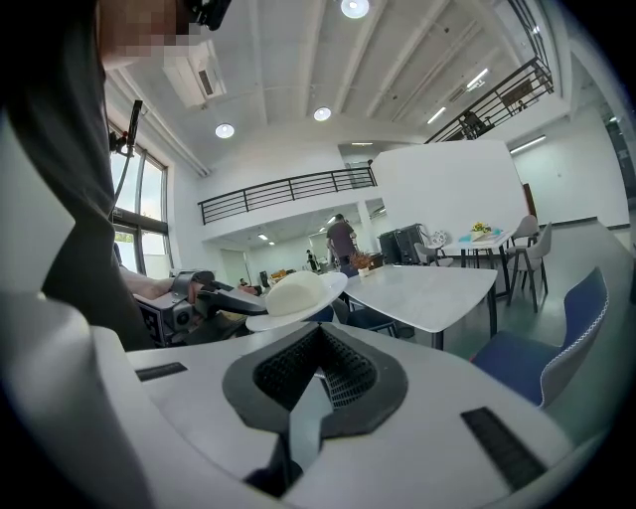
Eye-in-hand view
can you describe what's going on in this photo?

it's a fisheye view of a big, bright room with a high ceiling, tables, chairs and a railed upper level. someone in dark clothes is close by on the left, and another person is standing further back. a gripper with dark, textured jaws fills the bottom of the view.

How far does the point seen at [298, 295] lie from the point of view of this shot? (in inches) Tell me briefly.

Maybe 7.4 inches.

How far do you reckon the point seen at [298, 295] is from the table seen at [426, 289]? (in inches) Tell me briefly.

approx 31.5 inches

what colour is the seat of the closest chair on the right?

it's blue.

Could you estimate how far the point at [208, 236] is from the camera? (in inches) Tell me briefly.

About 157.2 inches from the camera.

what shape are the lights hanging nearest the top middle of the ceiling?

they look round.

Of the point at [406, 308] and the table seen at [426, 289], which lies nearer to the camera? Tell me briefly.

That would be the point at [406, 308].

